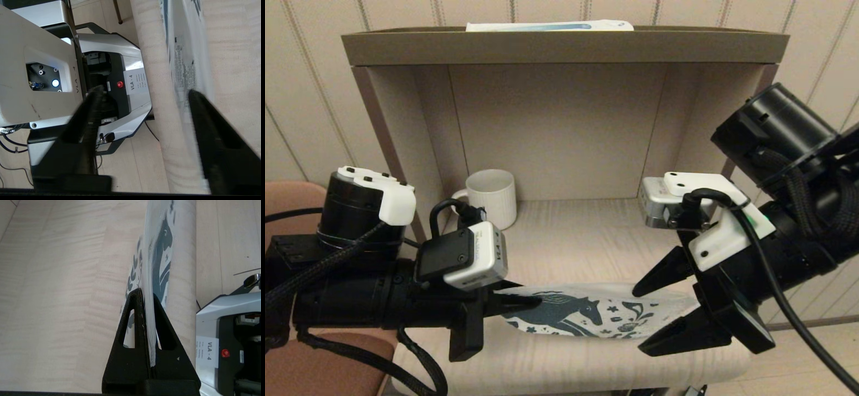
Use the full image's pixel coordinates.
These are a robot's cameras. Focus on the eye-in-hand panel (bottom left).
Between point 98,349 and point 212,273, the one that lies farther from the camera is point 212,273.
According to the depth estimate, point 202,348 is 62.9 cm from the camera.
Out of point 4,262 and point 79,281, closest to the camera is point 79,281.
